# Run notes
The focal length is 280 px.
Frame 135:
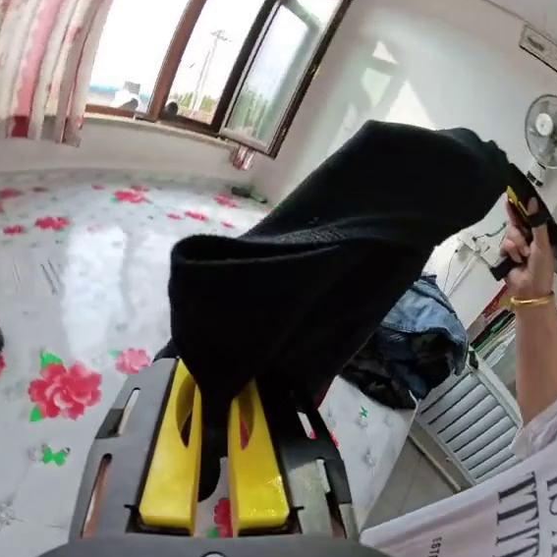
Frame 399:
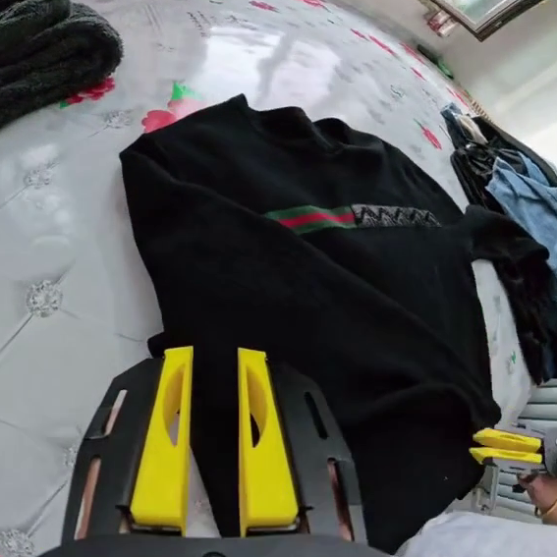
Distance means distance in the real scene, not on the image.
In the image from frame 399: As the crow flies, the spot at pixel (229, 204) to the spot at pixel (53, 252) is 26 centimetres.
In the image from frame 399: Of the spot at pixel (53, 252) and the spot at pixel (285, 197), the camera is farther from the spot at pixel (285, 197).
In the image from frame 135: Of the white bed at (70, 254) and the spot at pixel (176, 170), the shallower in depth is the white bed at (70, 254).
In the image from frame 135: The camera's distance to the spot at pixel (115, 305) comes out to 100 centimetres.
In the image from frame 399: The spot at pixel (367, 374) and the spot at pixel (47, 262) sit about 51 centimetres from each other.
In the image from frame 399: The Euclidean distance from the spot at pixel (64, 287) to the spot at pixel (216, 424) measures 27 centimetres.
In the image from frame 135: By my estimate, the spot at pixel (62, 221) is 138 centimetres from the camera.
